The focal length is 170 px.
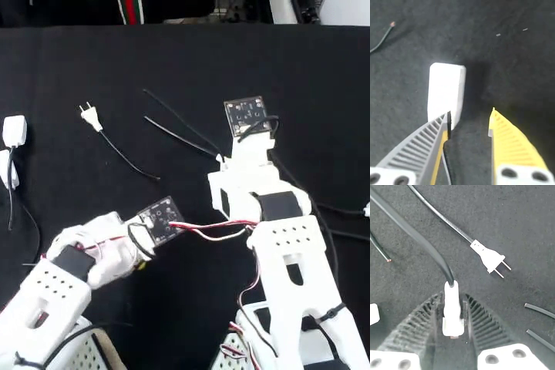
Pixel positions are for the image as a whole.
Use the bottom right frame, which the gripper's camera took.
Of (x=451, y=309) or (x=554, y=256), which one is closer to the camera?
(x=451, y=309)

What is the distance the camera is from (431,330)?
9.2 centimetres

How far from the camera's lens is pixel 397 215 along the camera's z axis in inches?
3.76

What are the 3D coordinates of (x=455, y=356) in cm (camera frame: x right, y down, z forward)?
(-0.8, 8.4, 18.9)

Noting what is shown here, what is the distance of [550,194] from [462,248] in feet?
0.40

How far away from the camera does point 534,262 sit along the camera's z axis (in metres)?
0.20

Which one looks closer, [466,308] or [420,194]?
[466,308]

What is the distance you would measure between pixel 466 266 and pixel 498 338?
121 mm

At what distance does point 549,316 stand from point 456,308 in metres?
0.12

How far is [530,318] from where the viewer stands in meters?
0.19

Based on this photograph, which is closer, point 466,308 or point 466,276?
point 466,308

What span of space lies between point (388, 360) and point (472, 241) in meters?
0.15

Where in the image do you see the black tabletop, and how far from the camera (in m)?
(544, 227), 0.202 m

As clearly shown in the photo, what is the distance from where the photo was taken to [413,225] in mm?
207

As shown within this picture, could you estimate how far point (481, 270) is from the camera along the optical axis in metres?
0.20

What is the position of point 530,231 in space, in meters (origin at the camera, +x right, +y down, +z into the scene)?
(0.079, -0.054, 0.202)

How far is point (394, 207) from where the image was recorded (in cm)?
21.1

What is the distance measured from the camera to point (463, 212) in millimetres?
207
